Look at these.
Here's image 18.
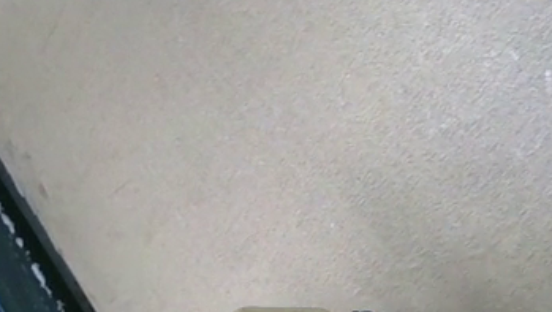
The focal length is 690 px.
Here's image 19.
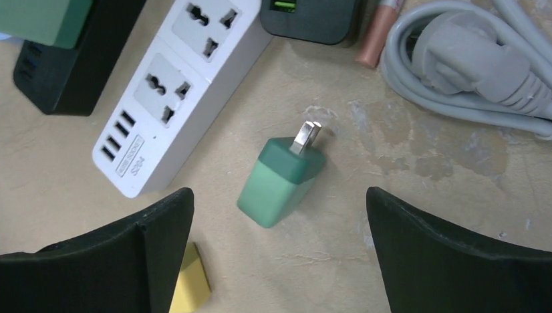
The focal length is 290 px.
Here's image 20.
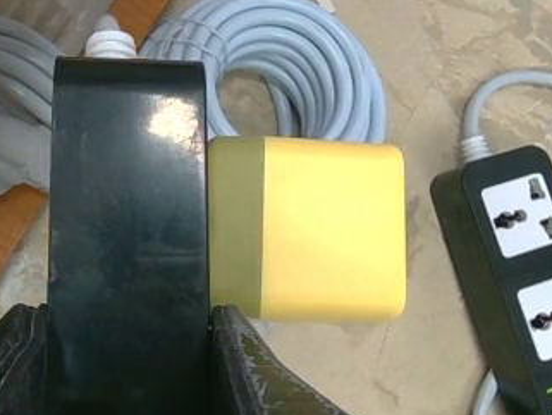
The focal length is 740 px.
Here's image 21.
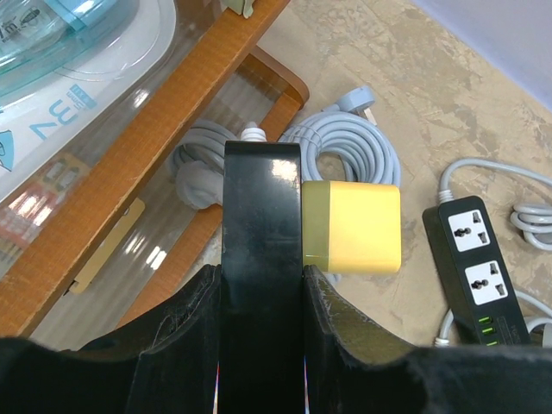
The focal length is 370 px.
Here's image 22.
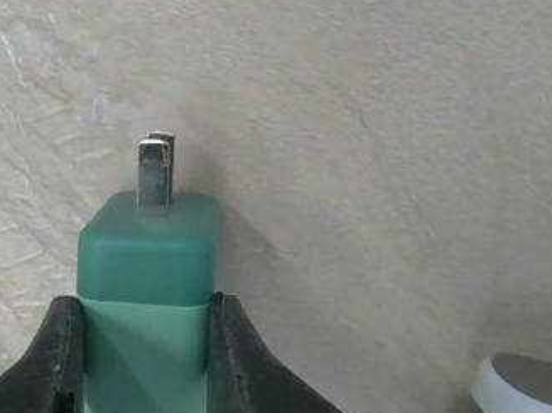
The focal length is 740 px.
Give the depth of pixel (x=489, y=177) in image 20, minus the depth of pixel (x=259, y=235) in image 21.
0.233 m
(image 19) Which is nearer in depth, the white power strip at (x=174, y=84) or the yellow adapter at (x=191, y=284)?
the white power strip
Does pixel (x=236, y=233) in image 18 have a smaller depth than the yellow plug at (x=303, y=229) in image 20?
no
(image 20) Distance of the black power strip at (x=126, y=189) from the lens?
around 0.133 m
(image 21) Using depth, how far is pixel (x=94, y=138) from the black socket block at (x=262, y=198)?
around 0.081 m
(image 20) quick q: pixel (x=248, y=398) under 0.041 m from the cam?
no
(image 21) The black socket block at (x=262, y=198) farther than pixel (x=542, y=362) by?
around 0.105 m
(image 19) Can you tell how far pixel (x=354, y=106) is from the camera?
around 0.175 m
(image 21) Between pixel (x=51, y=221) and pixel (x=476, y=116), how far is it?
around 0.420 m
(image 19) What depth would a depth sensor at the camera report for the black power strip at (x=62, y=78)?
around 0.207 m
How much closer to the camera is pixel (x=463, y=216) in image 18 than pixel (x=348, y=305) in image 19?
0.038 m
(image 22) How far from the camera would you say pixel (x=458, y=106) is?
around 0.175 m
